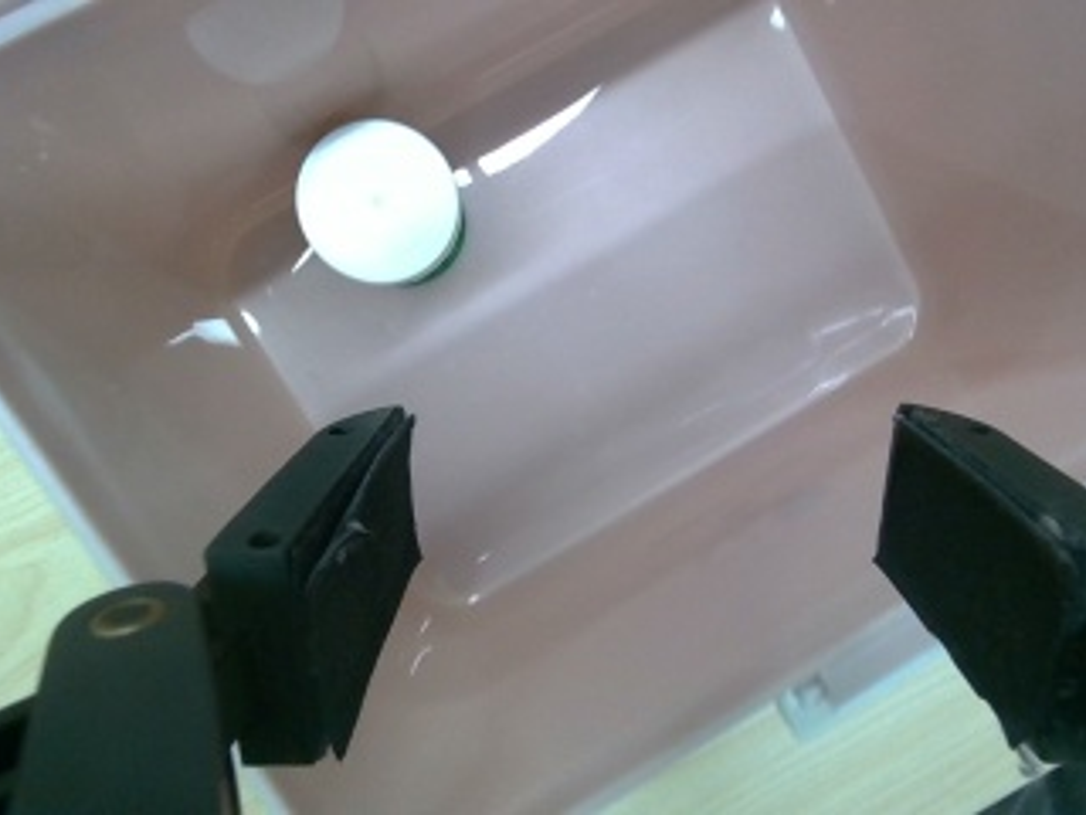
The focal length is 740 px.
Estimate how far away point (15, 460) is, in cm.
23.2
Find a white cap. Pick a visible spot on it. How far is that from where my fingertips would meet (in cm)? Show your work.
Where the fingertips would meet: pixel (640, 456), depth ~ 11.4 cm
White cap: pixel (378, 202), depth ~ 18.4 cm
Forward = object depth - fingertip depth = 18.4 - 11.4 = 7.0 cm
Right of the fingertips ~ -5.9 cm
Down from the fingertips ~ -5.9 cm
Total distance = sqrt(forward**2 + right**2 + down**2) = sqrt(7.0**2 + (-5.9)**2 + (-5.9)**2) = 10.9 cm
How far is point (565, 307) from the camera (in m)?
0.248
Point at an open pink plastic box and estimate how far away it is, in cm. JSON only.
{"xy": [1046, 219], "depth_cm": 19.3}
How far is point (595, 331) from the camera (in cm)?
25.0
